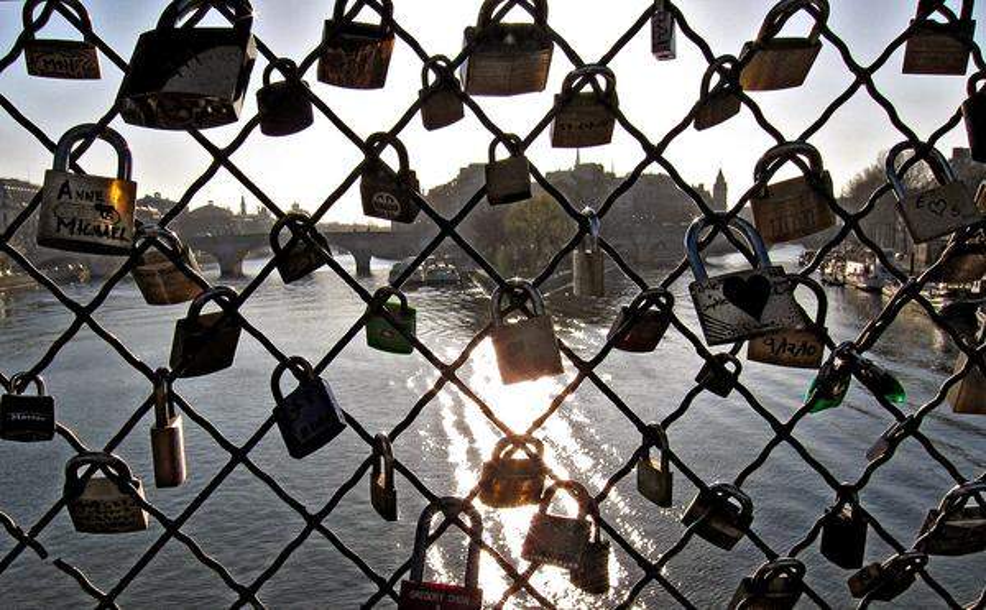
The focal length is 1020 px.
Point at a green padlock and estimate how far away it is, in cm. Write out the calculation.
Location: (385, 328)
Opposite edges: (388, 286), (391, 352)
Size in the image = sqrt((391 - 388)^2 + (352 - 286)^2) = 66 px
Actual size: about 3.4 cm
Depth = focal length * actual size / size in the image = 1020 * 3.4 / 66 = 52.5 cm
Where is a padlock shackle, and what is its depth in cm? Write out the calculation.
Location: (449, 513)
Opposite edges: (447, 497), (467, 587)
Size in the image = sqrt((467 - 447)^2 + (587 - 497)^2) = 92 px
Actual size: about 4.6 cm
Depth = focal length * actual size / size in the image = 1020 * 4.6 / 92 = 51.0 cm
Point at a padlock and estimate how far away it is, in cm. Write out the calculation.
Location: (87, 199)
Opposite edges: (86, 252), (91, 124)
Size in the image = sqrt((91 - 86)^2 + (252 - 124)^2) = 128 px
Actual size: about 5.8 cm
Depth = focal length * actual size / size in the image = 1020 * 5.8 / 128 = 46.2 cm
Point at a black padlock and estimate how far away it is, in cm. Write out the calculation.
Location: (306, 410)
Opposite edges: (291, 357), (314, 451)
Size in the image = sqrt((314 - 291)^2 + (451 - 357)^2) = 97 px
Actual size: about 4.6 cm
Depth = focal length * actual size / size in the image = 1020 * 4.6 / 97 = 48.4 cm
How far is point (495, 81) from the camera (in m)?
0.484
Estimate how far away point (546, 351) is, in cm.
48.6
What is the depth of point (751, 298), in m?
0.481
